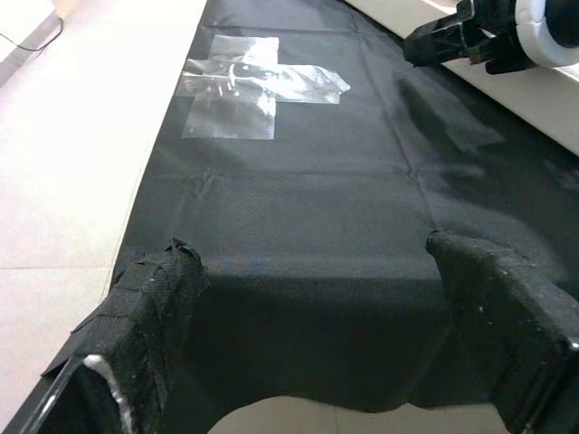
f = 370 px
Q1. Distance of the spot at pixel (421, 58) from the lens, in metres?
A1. 0.26 m

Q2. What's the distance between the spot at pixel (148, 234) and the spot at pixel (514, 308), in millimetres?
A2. 144 mm

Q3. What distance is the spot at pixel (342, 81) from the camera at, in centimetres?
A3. 25 cm

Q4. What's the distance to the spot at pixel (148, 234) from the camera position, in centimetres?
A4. 17 cm

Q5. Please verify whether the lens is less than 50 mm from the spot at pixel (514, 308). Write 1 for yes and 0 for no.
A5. 0

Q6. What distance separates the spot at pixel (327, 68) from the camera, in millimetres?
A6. 262 mm

